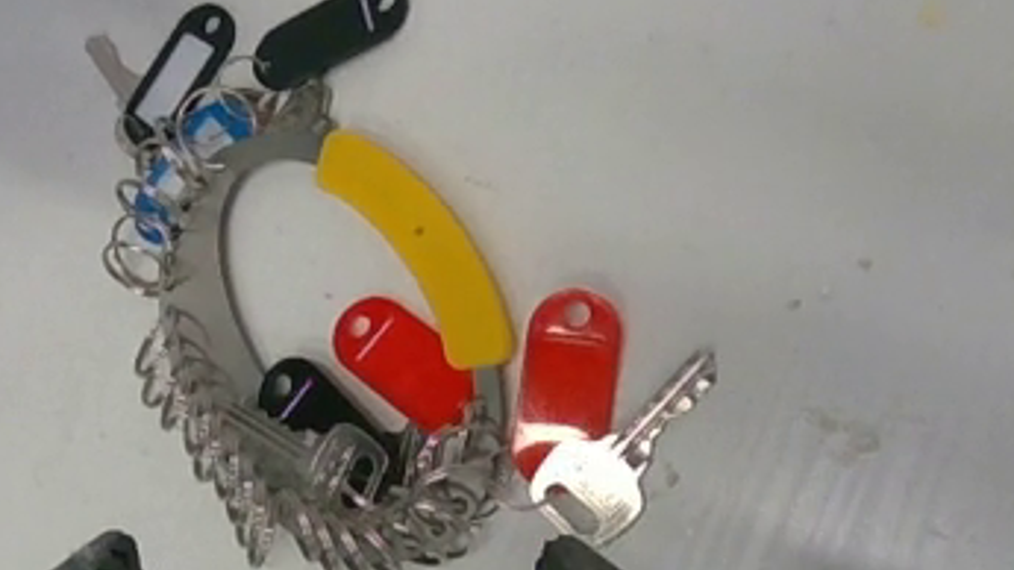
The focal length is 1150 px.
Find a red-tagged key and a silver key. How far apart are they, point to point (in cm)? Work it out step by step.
Red-tagged key: pixel (571, 342), depth ≈ 27.5 cm
Silver key: pixel (586, 489), depth ≈ 27.2 cm
Offset in the image plane ≈ 3.5 cm
Depth offset = 27.5 - 27.2 = 0.3 cm
Straight-line distance = √(offset in the image plane² + depth offset²) = √(3.5² + 0.3²) = 3.5 cm
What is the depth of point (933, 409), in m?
0.24
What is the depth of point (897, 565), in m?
0.24
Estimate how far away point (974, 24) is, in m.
0.24
